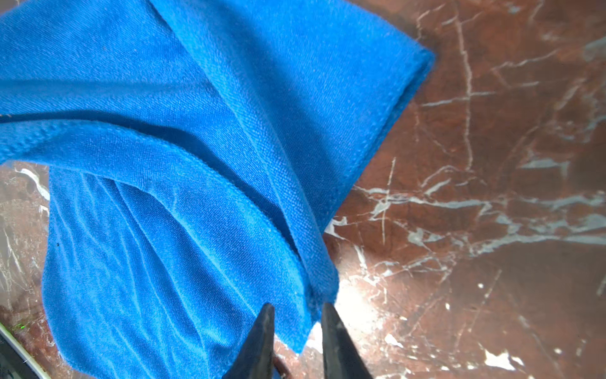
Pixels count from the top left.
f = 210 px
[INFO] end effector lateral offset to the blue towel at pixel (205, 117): Left: 2.0 in.
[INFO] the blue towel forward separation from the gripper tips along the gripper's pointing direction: 2.7 in.
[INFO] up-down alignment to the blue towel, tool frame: Up: 2.6 in.
